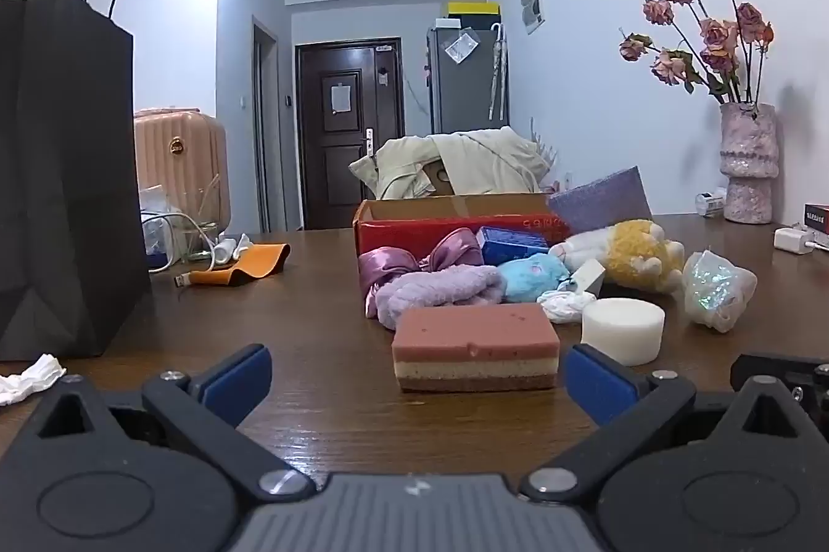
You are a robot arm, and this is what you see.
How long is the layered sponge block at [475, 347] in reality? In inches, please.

3.9 in.

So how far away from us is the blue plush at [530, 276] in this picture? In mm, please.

386 mm.

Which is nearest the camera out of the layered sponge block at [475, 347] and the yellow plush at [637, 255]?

The layered sponge block.

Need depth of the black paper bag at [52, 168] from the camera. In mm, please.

271 mm.

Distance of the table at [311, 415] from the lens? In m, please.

0.245 m.

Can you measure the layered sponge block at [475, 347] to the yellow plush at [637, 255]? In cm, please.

19.4 cm.

